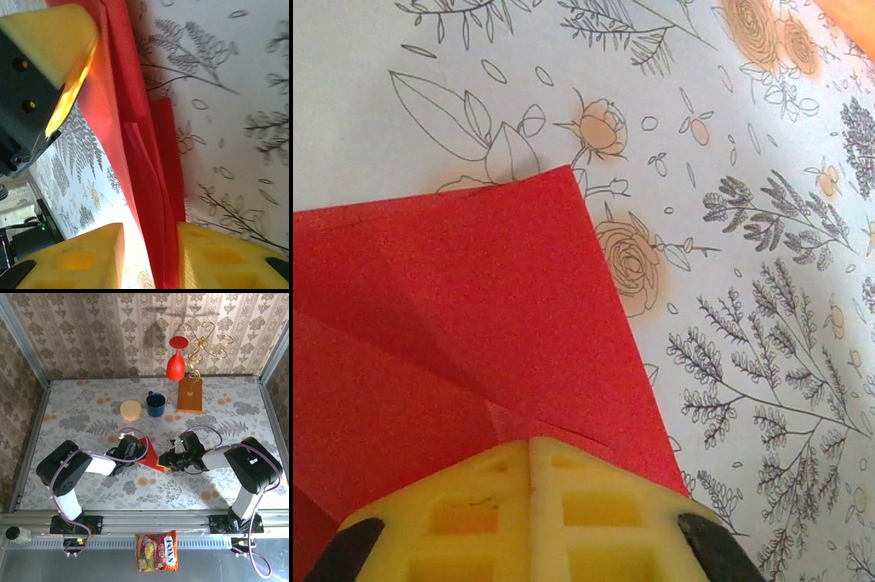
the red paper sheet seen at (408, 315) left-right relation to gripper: left
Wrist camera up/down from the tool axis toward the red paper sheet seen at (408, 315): up
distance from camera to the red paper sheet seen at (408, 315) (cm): 8.8
